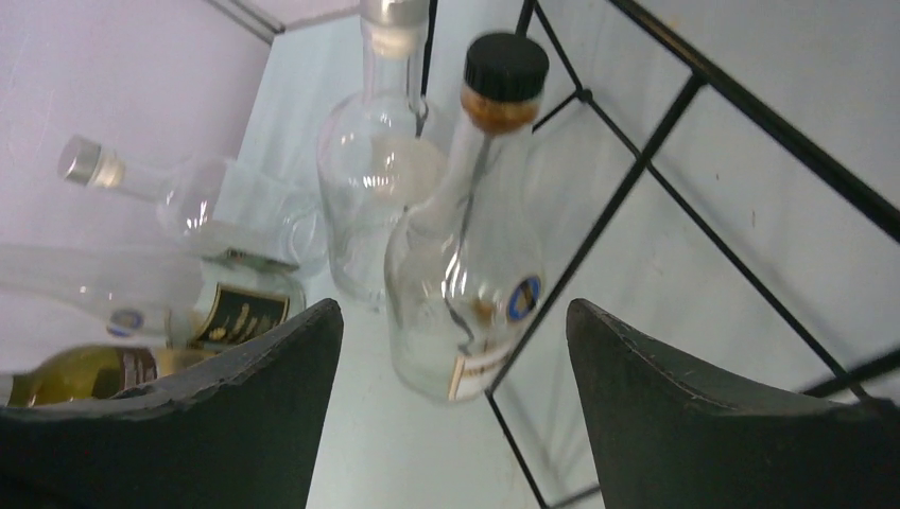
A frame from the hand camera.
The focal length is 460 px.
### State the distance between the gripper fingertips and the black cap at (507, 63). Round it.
3 in

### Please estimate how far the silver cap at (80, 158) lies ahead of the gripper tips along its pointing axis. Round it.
7 in

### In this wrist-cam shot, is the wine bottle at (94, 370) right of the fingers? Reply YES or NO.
NO

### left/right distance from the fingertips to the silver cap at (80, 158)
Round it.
Left 10 in

